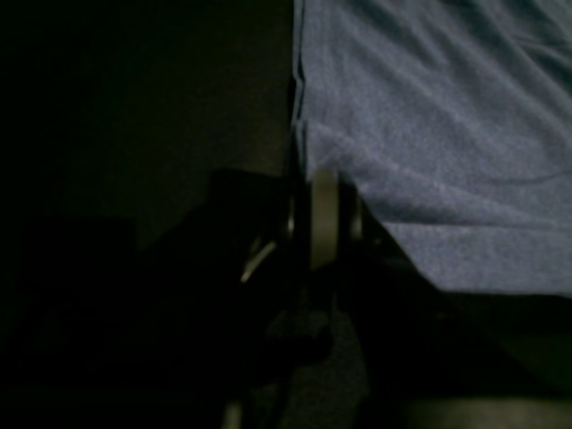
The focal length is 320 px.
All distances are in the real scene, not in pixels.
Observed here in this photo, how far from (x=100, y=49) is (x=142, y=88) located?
0.115ft

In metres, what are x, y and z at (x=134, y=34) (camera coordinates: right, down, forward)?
(-0.092, -0.111, 0.208)

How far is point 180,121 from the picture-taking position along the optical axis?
0.637 feet

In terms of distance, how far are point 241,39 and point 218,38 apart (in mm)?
14

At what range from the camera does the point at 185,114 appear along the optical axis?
196 mm

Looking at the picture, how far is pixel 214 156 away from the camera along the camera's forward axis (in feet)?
0.626

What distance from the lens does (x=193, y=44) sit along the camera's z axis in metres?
0.212

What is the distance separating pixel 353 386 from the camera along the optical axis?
0.535 feet

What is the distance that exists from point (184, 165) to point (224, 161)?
2.2cm

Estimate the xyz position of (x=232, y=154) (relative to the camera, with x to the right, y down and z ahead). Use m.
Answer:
(-0.031, -0.035, 0.193)

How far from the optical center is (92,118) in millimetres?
185

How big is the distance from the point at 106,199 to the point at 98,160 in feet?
0.073

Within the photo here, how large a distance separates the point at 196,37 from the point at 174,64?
26 mm

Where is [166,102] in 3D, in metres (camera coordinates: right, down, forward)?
(-0.069, -0.065, 0.196)

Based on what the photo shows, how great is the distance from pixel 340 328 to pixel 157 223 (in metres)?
0.111

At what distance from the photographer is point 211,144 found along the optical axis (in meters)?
0.193

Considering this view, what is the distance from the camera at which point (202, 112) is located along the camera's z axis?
0.198m

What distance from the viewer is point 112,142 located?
0.602 ft
